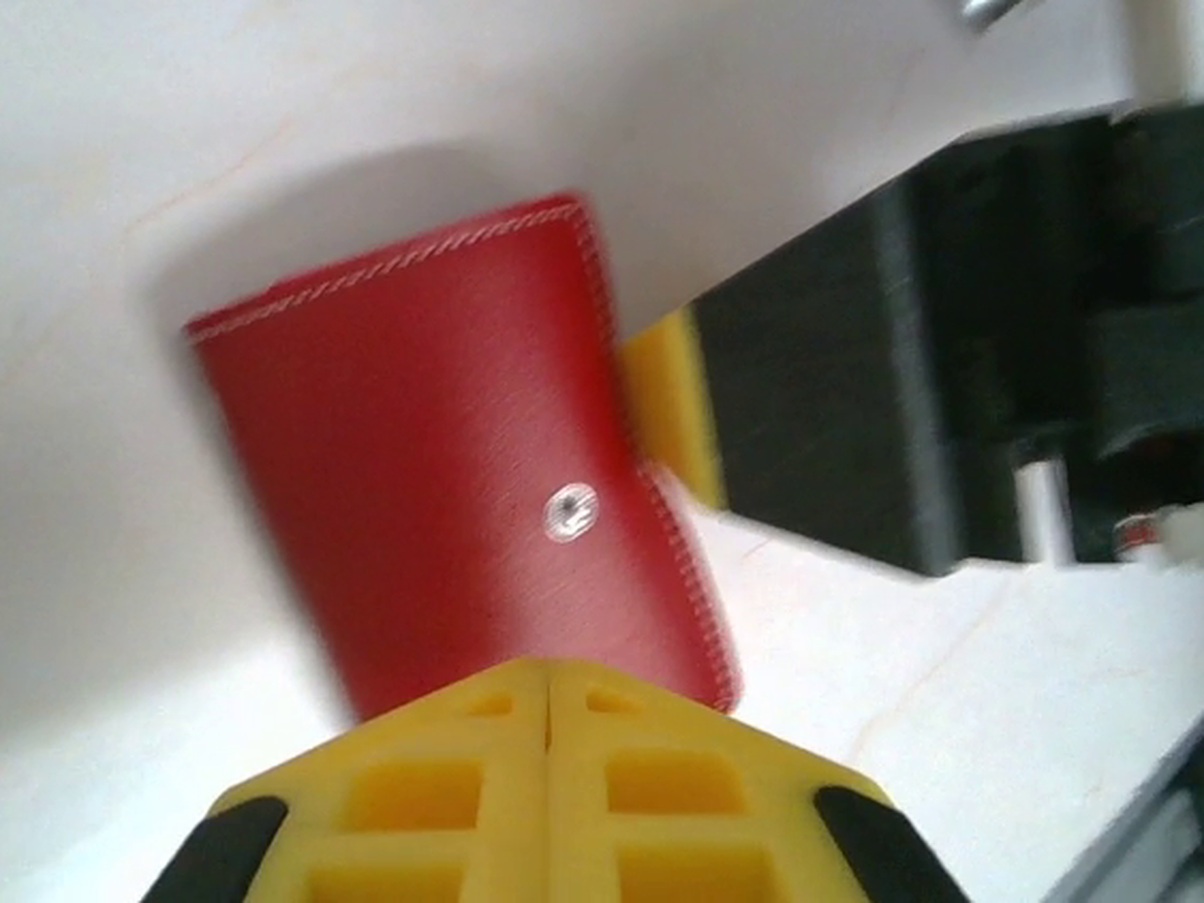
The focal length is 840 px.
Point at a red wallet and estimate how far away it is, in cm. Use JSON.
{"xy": [465, 508], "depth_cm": 13.4}
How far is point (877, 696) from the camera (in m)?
0.23
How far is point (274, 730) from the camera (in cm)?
14.8
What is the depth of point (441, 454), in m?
0.14
